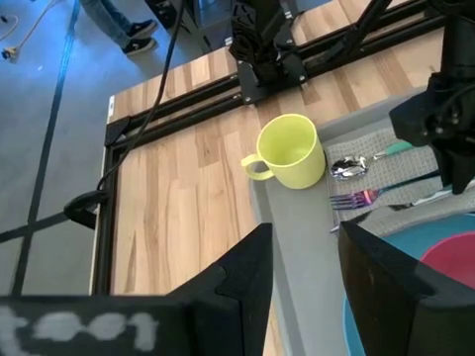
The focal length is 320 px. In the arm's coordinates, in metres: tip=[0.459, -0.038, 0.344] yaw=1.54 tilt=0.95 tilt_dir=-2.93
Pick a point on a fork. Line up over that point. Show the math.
Fork: at (362, 199)
Where the gripper would land: (377, 341)
Gap right in the picture ≈ 0.008 m, ignoring height (the point only appears left of the landing spot because of the viewpoint)
Gap up in the picture ≈ 0.182 m
Picture right, in the arm's axes = (cos(yaw), sin(yaw)) = (cos(1.54), sin(1.54)) = (0.031, 1.000)
Picture up, in the arm's axes = (-sin(yaw), cos(yaw)) = (-1.000, 0.031)
Move = gap right × picture right + gap up × picture up = 0.008 × (0.031, 1.000) + 0.182 × (-1.000, 0.031) = (-0.182, 0.014) m
New position = tip + move = (0.459, -0.038) + (-0.182, 0.014) = (0.277, -0.024) m
Length of the move = √((-0.182)² + 0.014²) = 0.183 m
Lined up already (within 0.02 m)? 0.183 ≥ 0.02, so no
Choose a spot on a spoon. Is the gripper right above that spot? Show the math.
Spoon: at (352, 169)
Where the gripper would land: (377, 341)
Gap right in the picture ≈ 0.000 m
Gap up in the picture ≈ 0.232 m
Picture right, in the arm's axes = (cos(yaw), sin(yaw)) = (cos(1.54), sin(1.54)) = (0.031, 1.000)
Picture up, in the arm's axes = (-sin(yaw), cos(yaw)) = (-1.000, 0.031)
Move = gap right × picture right + gap up × picture up = 0.000 × (0.031, 1.000) + 0.232 × (-1.000, 0.031) = (-0.232, 0.007) m
New position = tip + move = (0.459, -0.038) + (-0.232, 0.007) = (0.227, -0.031) m
Length of the move = √((-0.232)² + 0.007²) = 0.232 m
Lined up (within 0.02 m)? 0.232 ≥ 0.02, so no
